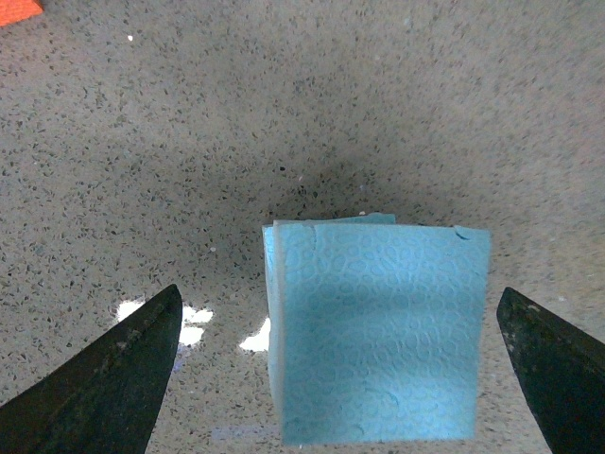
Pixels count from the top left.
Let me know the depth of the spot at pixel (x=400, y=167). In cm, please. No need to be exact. About 23 cm
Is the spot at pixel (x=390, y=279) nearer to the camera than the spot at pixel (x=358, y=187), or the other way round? The spot at pixel (x=390, y=279)
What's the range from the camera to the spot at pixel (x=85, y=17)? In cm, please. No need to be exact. About 20 cm
